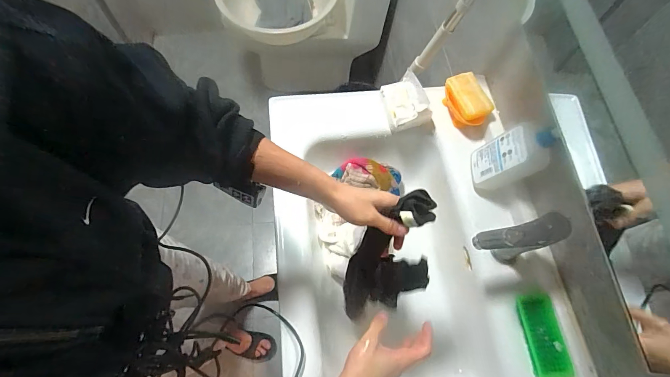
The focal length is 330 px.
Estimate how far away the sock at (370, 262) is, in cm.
51.5
